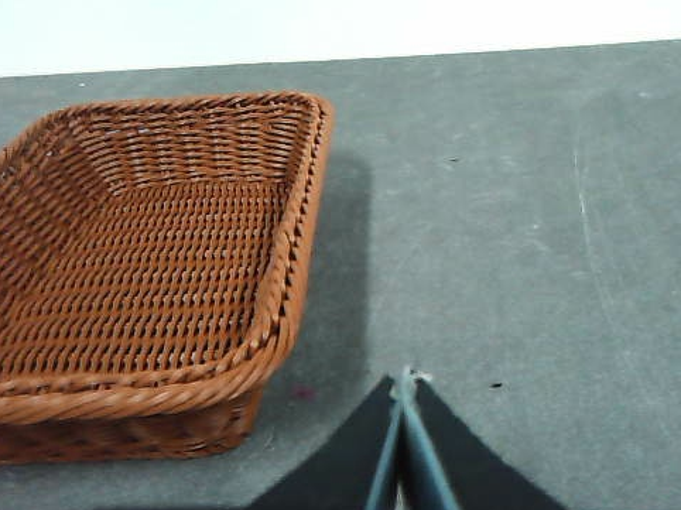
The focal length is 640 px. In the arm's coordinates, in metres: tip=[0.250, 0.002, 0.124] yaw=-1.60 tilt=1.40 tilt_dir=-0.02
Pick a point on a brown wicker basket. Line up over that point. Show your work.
Brown wicker basket: pixel (130, 243)
Where the gripper would land: below the picture
Offset right in the picture ≈ -0.170 m
Offset up in the picture ≈ 0.232 m
Picture right, in the arm's axes = (cos(yaw), sin(yaw)) = (cos(-1.60), sin(-1.60)) = (-0.029, -1.000)
Picture up, in the arm's axes = (-sin(yaw), cos(yaw)) = (1.000, -0.029)
Move = offset right * picture right + offset up * picture up = -0.170 * (-0.029, -1.000) + 0.232 * (1.000, -0.029) = (0.237, 0.163) m
Goal = tip + move = (0.250, 0.002) + (0.237, 0.163) = (0.487, 0.165) m
Distance to move = sqrt(0.237^2 + 0.163^2) = 0.288 m
Lined up before the move (within 0.02 m)? 0.288 >= 0.02, so no
